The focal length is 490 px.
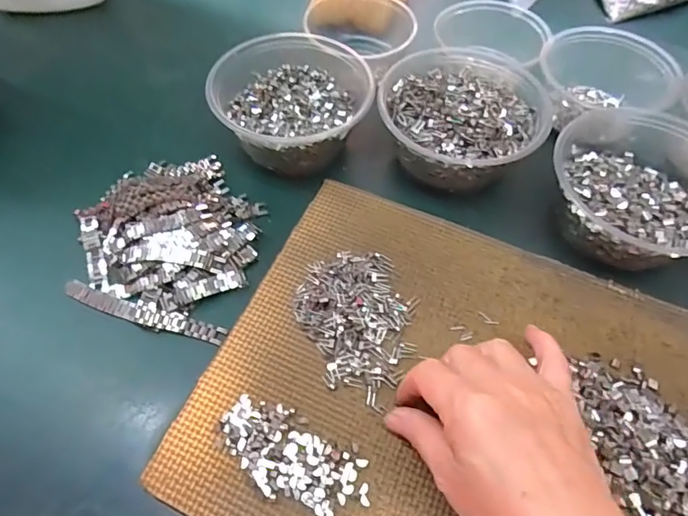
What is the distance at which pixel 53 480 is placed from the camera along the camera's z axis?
0.956ft

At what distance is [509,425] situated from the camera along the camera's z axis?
23.3cm

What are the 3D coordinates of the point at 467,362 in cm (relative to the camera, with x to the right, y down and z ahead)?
(7.0, 5.9, 28.3)

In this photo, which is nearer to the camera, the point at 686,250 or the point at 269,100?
the point at 686,250

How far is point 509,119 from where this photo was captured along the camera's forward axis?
395 millimetres

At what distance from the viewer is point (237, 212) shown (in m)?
0.401

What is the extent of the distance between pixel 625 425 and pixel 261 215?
0.964 ft

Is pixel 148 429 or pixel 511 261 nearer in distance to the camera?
pixel 148 429

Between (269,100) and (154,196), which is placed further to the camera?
(269,100)

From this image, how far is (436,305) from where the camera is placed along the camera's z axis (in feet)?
1.182

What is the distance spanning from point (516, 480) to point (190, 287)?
0.244 m

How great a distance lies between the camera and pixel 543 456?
0.228m

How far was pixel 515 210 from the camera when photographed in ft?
1.462

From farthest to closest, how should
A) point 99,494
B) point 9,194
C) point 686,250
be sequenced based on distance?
point 9,194, point 686,250, point 99,494

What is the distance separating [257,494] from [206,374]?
0.083 metres

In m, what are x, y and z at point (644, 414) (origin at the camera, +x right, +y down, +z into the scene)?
(0.186, 0.098, 0.314)

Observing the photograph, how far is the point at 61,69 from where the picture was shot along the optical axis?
496 mm

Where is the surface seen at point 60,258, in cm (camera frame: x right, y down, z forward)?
(-21.8, 0.0, 36.8)

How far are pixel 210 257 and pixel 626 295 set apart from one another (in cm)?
30.8

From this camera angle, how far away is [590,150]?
41.6 centimetres

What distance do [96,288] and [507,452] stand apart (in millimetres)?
299

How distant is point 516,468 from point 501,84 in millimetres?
324

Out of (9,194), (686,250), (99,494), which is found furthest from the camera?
(9,194)
